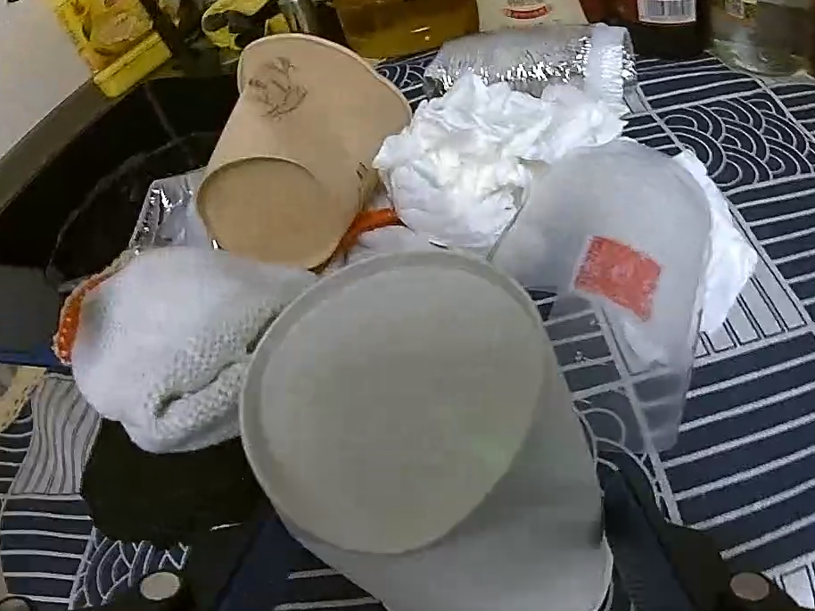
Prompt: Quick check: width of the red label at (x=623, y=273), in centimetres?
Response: Roughly 1.8 centimetres.

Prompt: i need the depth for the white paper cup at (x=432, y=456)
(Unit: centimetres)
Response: Roughly 7.6 centimetres.

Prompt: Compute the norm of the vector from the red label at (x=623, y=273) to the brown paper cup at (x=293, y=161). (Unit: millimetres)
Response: Roughly 98 millimetres.

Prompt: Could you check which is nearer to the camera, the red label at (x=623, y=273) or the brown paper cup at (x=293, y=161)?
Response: The red label.

